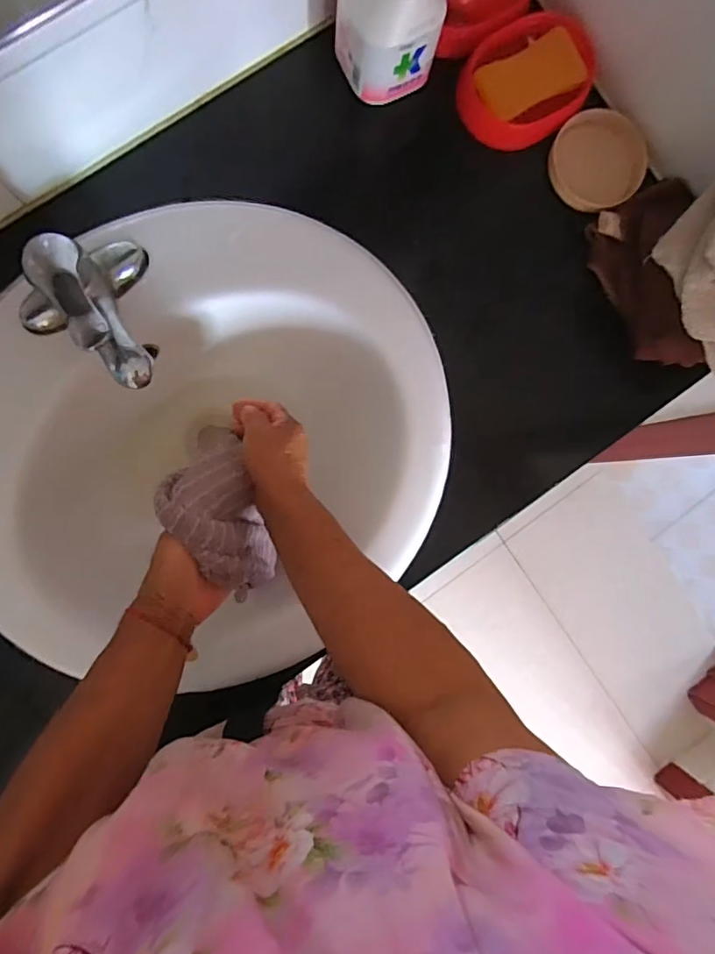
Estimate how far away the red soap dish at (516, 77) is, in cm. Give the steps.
Edge pixels: (458, 80), (594, 80)
True size ≈ 13.7 cm
Apparent size = 594 − 458 = 136 px
Focal length ≈ 520 px
Distance = focal length × true size / apparent size = 520 × 13.7 / 136 = 52.4 cm
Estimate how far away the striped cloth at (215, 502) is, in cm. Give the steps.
Edge pixels: (195, 440), (245, 596)
True size ≈ 14.2 cm
Apparent size = √((245 − 195)² + (596 − 440)²) = 164 px
Distance = focal length × true size / apparent size = 520 × 14.2 / 164 = 45.0 cm
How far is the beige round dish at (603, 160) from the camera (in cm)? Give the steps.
Edge pixels: (598, 108), (598, 213)
True size ≈ 10.7 cm
Apparent size = 213 − 108 = 105 px
Distance = focal length × true size / apparent size = 520 × 10.7 / 105 = 53.0 cm
